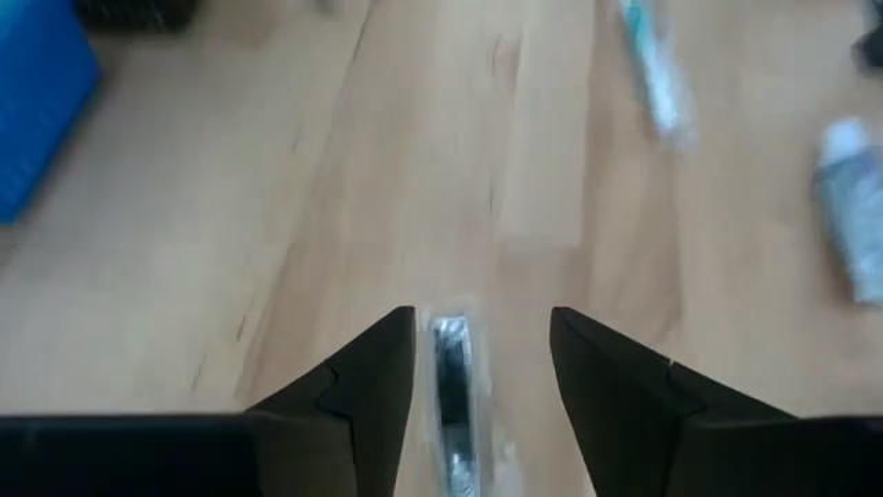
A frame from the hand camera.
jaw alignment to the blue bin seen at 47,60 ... Left: 17 cm / up: 7 cm.
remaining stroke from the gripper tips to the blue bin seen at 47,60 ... 10 cm.
